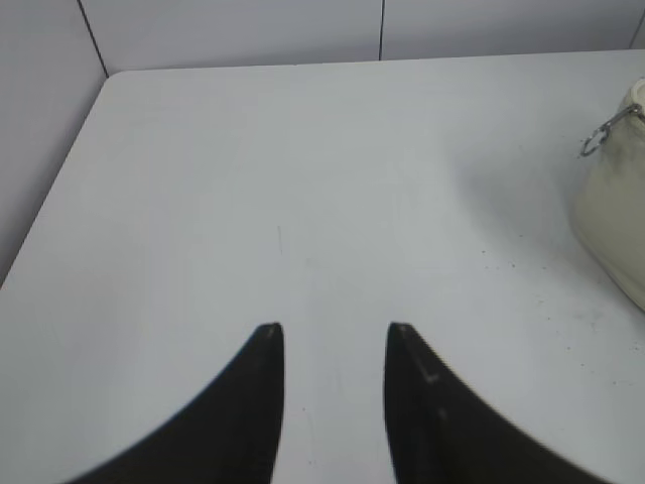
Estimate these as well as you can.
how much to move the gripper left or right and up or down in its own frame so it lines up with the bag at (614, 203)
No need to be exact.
0.23 m right and 0.05 m down
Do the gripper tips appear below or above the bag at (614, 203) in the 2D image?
below
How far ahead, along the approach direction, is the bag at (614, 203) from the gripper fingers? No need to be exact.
0.28 m
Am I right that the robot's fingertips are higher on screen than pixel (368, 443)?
yes
